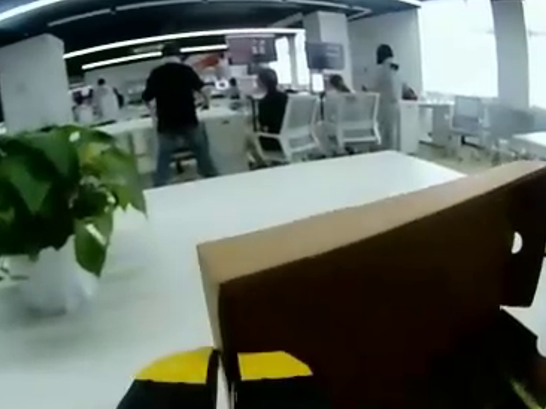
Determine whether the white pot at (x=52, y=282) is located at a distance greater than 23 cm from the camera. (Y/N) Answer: Y
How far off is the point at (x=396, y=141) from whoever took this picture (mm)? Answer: around 3641 mm
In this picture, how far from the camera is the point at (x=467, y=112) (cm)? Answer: around 391.0 cm
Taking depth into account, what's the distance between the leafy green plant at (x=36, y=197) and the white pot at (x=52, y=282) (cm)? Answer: around 18.3 cm
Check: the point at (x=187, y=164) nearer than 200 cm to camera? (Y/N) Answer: N
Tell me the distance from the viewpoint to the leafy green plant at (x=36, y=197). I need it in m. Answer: around 0.270 m
